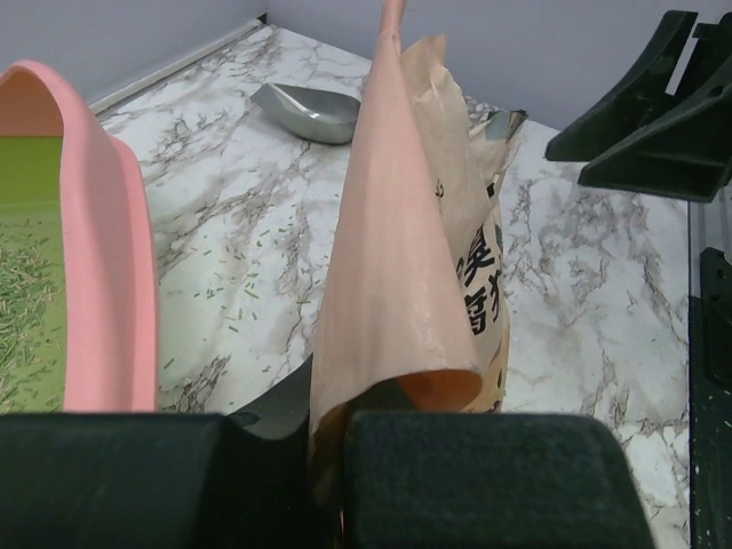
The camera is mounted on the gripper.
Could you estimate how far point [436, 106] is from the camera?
Approx. 16.1 centimetres.
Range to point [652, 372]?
Approx. 41.8 centimetres.
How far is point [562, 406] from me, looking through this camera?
Approx. 38.3 centimetres.
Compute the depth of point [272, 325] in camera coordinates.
Approx. 39.2 centimetres.
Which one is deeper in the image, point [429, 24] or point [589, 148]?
Point [429, 24].
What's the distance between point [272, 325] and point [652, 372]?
Approx. 35.5 centimetres.
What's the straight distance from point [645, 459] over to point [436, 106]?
Approx. 35.3 centimetres.
